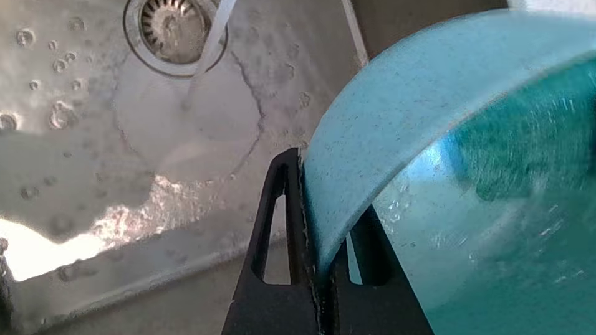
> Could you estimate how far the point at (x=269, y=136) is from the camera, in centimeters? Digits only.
51.4
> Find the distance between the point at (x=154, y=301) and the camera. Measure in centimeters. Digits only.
37.5
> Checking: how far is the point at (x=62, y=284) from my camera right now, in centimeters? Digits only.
37.7
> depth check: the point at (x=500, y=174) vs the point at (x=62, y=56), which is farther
point at (x=62, y=56)
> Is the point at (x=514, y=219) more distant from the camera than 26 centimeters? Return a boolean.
False
